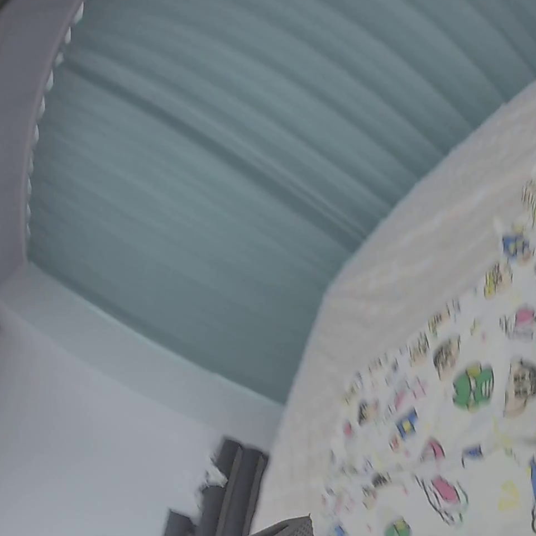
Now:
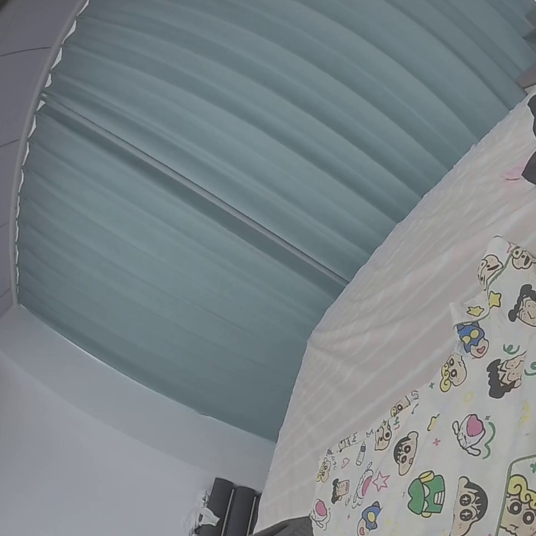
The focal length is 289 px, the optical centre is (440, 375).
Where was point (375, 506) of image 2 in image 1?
[411, 414]
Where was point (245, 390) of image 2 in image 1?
[257, 346]
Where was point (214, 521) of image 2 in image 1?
[222, 481]
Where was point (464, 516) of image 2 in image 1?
[519, 393]
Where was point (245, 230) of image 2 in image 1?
[265, 182]
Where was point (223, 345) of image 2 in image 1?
[237, 299]
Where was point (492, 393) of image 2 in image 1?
out of view
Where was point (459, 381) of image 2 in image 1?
[505, 284]
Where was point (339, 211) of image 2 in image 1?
[361, 165]
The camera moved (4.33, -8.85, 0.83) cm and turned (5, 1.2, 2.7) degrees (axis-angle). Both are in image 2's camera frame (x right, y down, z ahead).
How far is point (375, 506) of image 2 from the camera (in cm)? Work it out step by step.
Same point in image 1: (411, 414)
Lens distortion: too large to triangulate
Depth by eye ≈ 34.8 cm
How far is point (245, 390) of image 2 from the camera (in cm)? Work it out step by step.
Same point in image 1: (257, 346)
Lens distortion: too large to triangulate
Depth by eye ≈ 184.0 cm
